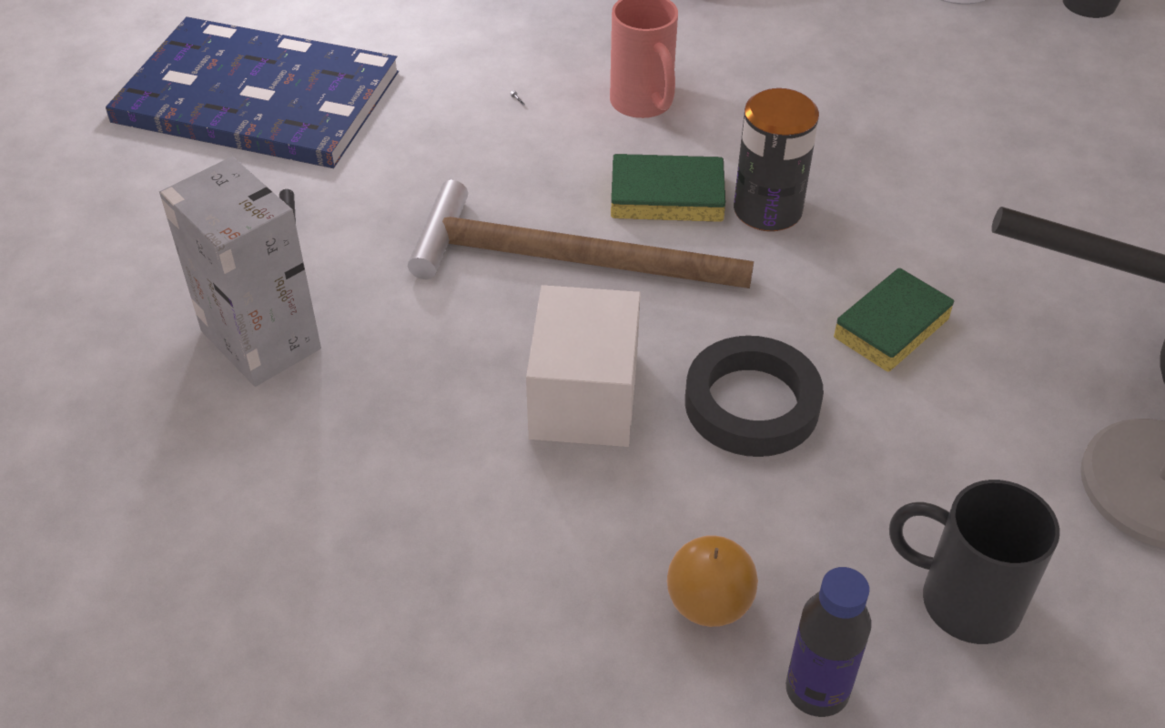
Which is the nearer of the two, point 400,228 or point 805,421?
point 805,421

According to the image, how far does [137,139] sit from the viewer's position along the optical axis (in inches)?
52.90

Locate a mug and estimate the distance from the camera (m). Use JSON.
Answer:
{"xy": [643, 56], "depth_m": 1.316}

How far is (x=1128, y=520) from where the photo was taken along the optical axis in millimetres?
1013

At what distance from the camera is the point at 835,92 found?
140.2 cm

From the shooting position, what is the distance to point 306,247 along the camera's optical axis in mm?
1238

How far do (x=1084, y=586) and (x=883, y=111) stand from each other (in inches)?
22.88

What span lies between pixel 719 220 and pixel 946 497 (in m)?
0.358

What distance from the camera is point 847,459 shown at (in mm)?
1072

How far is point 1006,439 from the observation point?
1.087m

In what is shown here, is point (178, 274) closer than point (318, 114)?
Yes

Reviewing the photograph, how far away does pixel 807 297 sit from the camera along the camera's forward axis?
47.09 inches

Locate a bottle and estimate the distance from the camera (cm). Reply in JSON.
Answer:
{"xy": [830, 643], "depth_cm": 85.2}

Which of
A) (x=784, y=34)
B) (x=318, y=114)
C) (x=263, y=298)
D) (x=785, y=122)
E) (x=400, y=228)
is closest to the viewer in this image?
(x=263, y=298)

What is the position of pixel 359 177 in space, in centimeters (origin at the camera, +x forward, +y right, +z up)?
(130.5, -21.8, 18.3)

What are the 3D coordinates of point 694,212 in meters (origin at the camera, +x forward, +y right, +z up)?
(1.254, 0.106, 0.143)

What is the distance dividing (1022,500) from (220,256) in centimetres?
61.5

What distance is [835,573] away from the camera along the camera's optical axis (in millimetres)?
846

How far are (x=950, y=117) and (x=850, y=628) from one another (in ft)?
2.321
